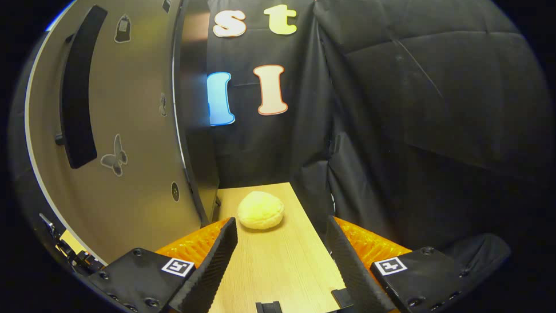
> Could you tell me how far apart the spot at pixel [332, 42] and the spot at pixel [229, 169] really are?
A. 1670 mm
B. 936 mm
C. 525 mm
B
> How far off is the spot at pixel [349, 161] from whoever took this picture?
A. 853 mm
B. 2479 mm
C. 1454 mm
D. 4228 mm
A
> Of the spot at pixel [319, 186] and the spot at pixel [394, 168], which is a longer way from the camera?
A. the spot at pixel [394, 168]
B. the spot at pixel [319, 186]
B
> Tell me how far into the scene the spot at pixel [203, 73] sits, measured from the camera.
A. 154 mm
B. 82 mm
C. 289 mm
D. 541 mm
D
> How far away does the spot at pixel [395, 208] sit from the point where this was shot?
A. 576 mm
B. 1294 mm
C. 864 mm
A
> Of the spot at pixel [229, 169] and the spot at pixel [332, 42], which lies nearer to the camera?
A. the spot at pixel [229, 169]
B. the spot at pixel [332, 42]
B
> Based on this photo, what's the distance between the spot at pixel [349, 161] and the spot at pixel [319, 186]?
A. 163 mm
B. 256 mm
B
